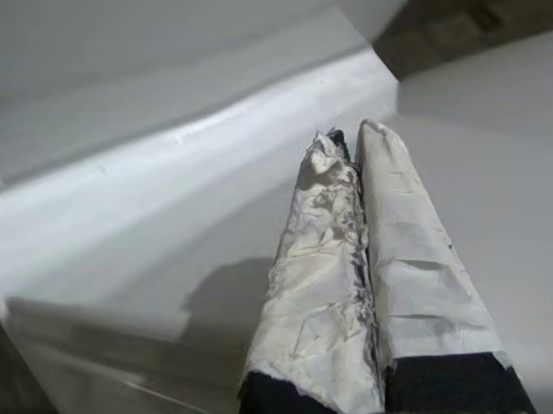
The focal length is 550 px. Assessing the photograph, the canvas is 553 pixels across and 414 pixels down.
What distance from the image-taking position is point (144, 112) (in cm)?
35.8

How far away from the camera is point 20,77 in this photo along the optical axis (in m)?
0.271

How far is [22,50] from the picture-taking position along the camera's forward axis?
256 millimetres

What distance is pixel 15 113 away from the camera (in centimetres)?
29.3

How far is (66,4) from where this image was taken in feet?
0.803

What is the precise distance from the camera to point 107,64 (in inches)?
11.68

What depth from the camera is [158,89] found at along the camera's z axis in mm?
345

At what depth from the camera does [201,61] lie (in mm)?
346

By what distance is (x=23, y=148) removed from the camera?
1.064ft
